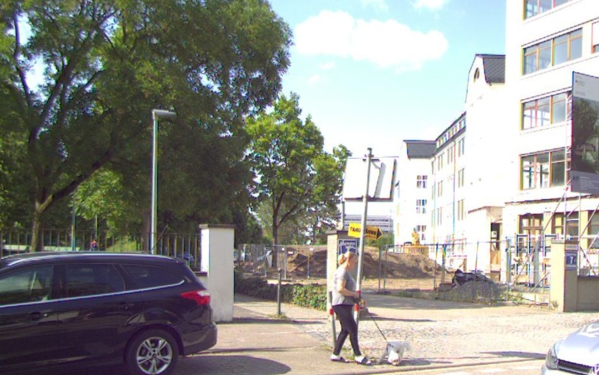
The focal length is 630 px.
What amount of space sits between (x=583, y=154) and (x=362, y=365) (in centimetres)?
1373

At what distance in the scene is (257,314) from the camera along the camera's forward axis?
43.7ft

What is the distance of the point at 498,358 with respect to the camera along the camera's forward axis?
9.62 m

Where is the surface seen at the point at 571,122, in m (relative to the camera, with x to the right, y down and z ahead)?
(8.28, -1.87, 19.24)

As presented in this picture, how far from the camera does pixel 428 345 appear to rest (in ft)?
34.6

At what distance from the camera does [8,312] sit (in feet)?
22.1

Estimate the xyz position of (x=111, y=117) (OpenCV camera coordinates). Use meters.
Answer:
(-5.21, -1.85, 18.06)

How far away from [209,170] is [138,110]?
8.93 feet

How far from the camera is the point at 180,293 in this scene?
26.2 ft

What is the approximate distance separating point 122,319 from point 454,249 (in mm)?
74846

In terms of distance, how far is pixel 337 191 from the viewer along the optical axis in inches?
401

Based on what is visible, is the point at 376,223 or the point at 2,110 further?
the point at 2,110

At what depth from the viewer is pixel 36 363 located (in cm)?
687

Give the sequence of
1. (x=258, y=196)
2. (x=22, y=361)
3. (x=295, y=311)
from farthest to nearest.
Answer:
(x=258, y=196) → (x=295, y=311) → (x=22, y=361)

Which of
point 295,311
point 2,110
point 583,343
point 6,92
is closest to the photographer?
point 583,343

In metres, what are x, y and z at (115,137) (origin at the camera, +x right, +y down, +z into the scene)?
(-5.71, -1.45, 20.02)

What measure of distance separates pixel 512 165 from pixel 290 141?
16.7m

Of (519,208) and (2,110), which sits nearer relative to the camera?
(2,110)

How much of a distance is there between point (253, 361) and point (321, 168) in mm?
32721

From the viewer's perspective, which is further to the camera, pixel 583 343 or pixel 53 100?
pixel 53 100

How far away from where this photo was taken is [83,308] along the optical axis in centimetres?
722

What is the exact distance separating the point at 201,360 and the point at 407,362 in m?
2.97

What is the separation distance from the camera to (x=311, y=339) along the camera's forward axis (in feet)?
34.6
